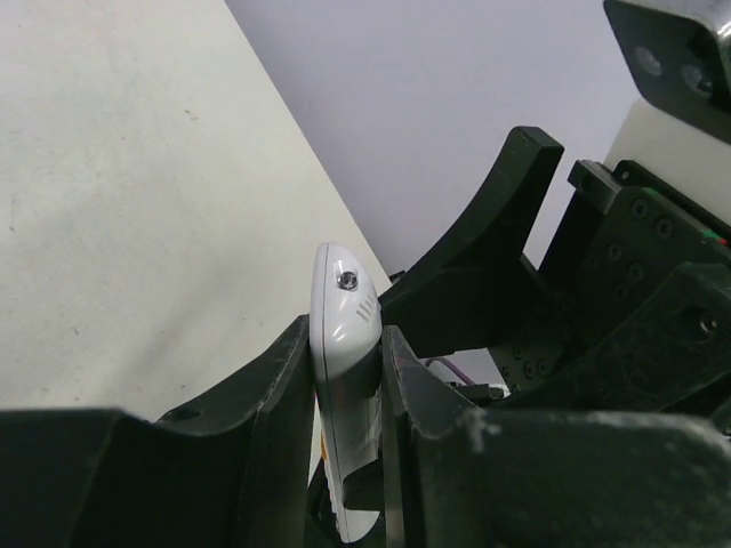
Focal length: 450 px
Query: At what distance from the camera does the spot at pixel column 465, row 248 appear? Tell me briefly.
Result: Approximately 16.8 cm.
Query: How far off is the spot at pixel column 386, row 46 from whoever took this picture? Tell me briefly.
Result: Roughly 53.8 cm from the viewpoint.
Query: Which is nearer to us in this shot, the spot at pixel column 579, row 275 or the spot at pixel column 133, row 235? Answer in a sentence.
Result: The spot at pixel column 579, row 275 is nearer the lens.
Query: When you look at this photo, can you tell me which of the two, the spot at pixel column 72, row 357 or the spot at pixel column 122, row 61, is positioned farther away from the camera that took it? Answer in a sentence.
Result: The spot at pixel column 122, row 61 is more distant.
